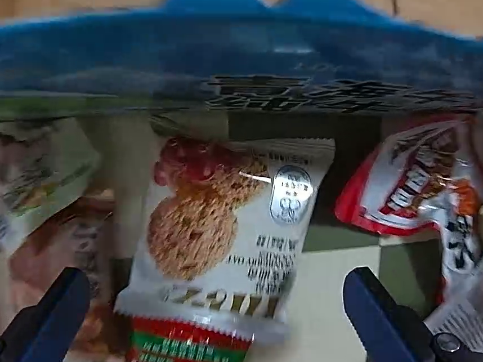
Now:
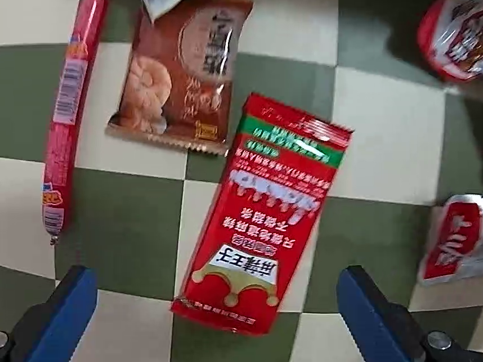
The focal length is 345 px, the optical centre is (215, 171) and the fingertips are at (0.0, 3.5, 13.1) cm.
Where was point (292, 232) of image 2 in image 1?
out of view
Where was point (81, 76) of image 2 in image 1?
out of view
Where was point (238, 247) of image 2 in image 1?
out of view
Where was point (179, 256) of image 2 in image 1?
out of view
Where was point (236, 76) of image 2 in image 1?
[115, 291]
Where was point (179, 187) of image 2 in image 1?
out of view
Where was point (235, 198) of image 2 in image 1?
out of view
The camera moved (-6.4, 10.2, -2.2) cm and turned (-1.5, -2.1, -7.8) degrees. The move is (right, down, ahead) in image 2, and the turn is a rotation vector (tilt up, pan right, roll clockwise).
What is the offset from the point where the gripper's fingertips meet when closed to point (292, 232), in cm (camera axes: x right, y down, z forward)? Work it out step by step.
Same point in image 1: out of view, so can't triangulate
Depth by eye ≈ 18.9 cm
Right of the camera ≈ 4.3 cm
Down from the camera ≈ 3.5 cm
From the fingertips = (right, down, depth) - fingertips = (4.3, 3.5, 18.9) - (0.0, 3.5, 13.1) = (4.3, 0.0, 5.8) cm
Between the fingers? no
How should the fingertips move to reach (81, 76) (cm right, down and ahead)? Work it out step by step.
Same point in image 1: out of view, so can't triangulate
Depth by eye ≈ 18.0 cm
Right of the camera ≈ -7.6 cm
Down from the camera ≈ -5.4 cm
From the fingertips = (right, down, depth) - fingertips = (-7.6, -5.4, 18.0) - (0.0, 3.5, 13.1) = (-7.6, -8.9, 4.9) cm
Between the fingers? no
